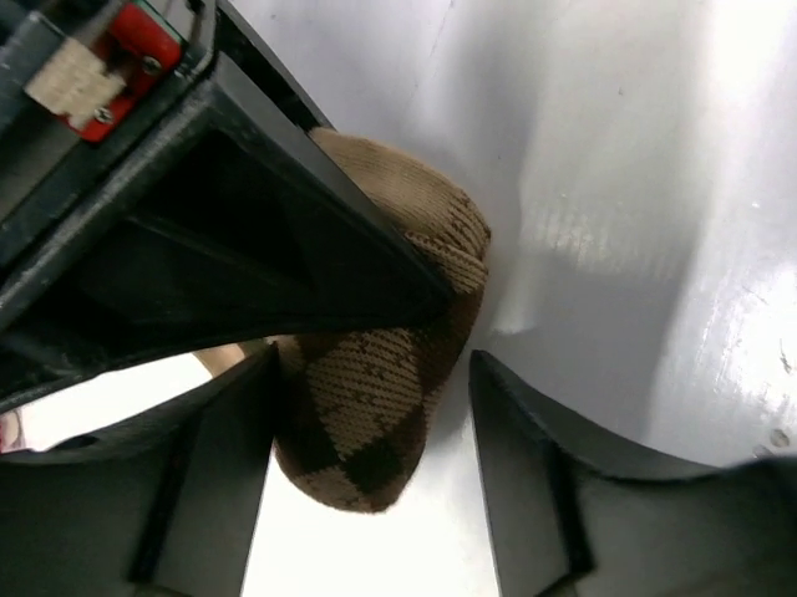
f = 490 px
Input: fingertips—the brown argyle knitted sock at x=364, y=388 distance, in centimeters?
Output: 2.6 cm
